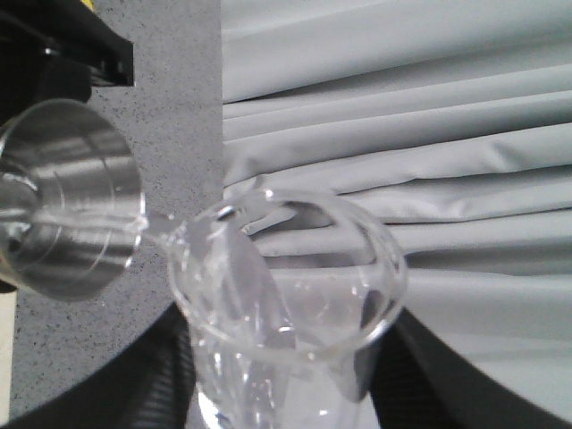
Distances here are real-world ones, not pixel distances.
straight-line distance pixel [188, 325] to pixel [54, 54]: 9 cm
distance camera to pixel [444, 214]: 50 cm
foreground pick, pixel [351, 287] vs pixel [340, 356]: pixel [340, 356]
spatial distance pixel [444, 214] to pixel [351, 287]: 41 cm
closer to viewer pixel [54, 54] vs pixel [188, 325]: pixel [188, 325]
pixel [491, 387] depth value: 7 cm
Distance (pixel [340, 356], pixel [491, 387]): 3 cm
